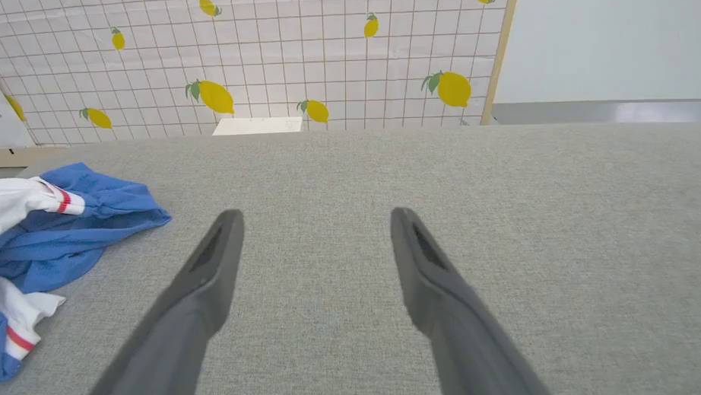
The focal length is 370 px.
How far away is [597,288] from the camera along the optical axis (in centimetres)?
25.6

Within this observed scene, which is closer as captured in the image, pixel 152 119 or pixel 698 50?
pixel 152 119

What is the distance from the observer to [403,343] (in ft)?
0.724

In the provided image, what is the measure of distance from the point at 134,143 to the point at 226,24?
489mm

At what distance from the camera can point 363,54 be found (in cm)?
86.1

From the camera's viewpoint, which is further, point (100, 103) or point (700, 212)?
point (100, 103)

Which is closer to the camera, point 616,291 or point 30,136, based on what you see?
point 616,291

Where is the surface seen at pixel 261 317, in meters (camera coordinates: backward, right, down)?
(-0.229, -0.057, 0.076)

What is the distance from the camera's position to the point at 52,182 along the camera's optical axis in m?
0.272

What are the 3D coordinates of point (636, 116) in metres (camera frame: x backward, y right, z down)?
(-1.199, 0.858, -0.244)

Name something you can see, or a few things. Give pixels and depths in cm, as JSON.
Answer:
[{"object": "garment", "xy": [7, 254], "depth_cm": 22.4}]

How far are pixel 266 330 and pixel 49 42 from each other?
98.5cm

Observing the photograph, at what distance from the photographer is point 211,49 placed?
826 millimetres

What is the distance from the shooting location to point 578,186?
1.132 ft

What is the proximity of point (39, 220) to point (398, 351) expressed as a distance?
0.268 m

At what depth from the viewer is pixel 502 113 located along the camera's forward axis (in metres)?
1.164

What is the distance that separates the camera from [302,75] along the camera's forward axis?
0.882m

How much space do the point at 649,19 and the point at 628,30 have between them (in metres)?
0.054
